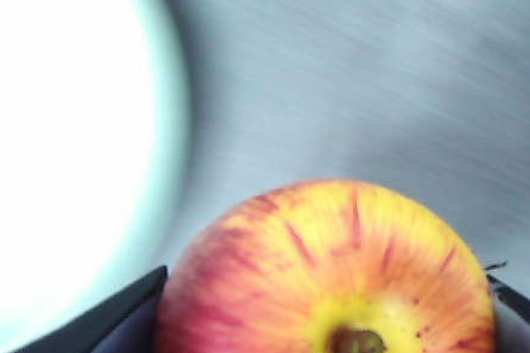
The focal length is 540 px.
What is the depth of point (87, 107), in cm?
20.9
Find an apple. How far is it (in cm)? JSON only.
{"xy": [328, 299], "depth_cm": 9.6}
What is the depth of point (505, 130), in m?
0.210
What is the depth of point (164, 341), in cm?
10.1
